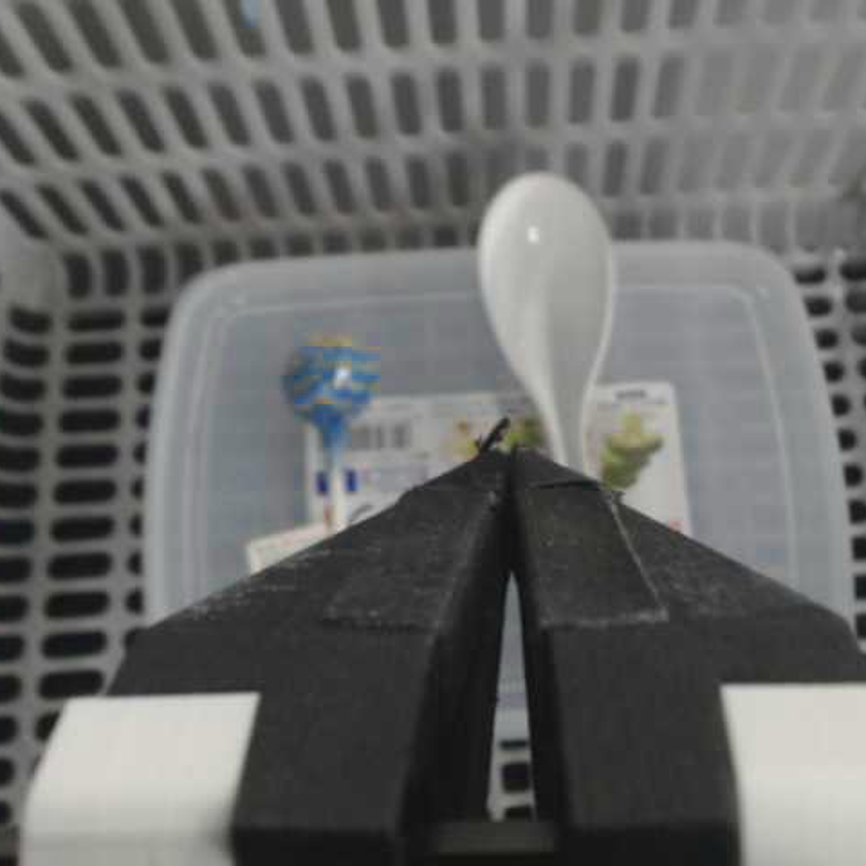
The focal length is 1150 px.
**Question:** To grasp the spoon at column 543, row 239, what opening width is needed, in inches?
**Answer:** 1.4 inches

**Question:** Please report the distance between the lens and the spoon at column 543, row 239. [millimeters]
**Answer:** 357 millimeters

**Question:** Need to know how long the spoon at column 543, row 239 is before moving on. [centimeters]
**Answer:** 8.3 centimeters

